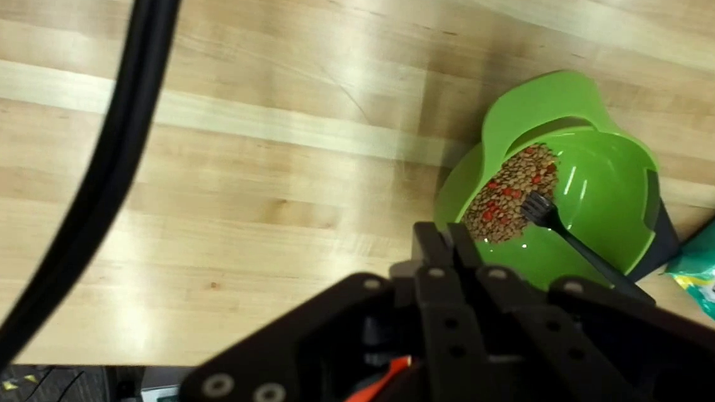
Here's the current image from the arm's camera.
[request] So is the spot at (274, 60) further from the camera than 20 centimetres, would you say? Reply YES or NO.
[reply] YES.
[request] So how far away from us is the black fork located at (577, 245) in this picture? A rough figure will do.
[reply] 43 centimetres from the camera.
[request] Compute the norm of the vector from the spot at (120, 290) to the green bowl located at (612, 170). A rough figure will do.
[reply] About 44 centimetres.
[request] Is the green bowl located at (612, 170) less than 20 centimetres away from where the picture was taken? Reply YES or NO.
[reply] NO.
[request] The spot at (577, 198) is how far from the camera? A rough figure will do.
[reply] 44 centimetres.
